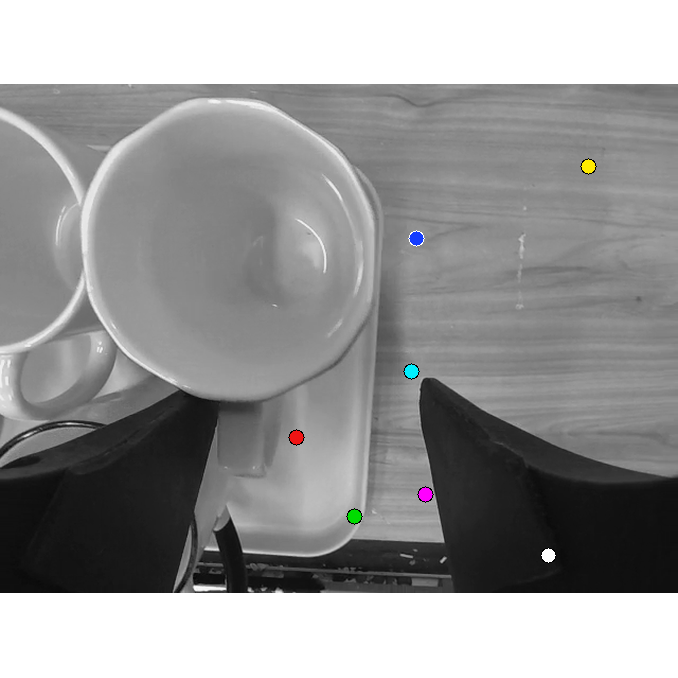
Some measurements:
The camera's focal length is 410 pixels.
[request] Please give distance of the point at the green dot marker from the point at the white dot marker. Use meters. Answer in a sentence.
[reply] I get 0.190 metres.
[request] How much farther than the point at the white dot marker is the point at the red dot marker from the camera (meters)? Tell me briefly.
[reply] by 0.174 metres
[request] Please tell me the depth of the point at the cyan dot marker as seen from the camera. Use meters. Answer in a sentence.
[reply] The point at the cyan dot marker sits about 0.233 metres away.
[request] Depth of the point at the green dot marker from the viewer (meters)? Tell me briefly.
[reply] Estimated at 0.238 metres.
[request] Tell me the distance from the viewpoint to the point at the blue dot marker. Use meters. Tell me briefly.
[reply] 0.222 metres.
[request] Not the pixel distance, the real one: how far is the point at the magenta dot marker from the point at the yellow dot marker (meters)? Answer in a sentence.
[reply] That's roughly 0.202 metres.
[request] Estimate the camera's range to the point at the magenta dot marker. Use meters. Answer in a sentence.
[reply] The point at the magenta dot marker sits about 0.243 metres away.
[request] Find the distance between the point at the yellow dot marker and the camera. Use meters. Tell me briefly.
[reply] About 0.214 metres.
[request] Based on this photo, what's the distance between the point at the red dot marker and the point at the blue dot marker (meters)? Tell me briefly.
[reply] 0.130 metres
